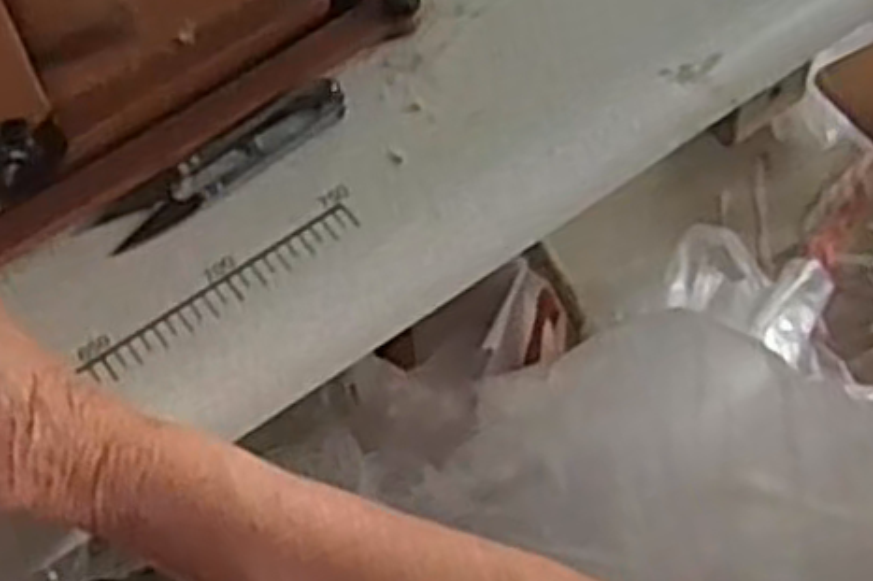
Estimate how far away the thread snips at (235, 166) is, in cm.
46.2
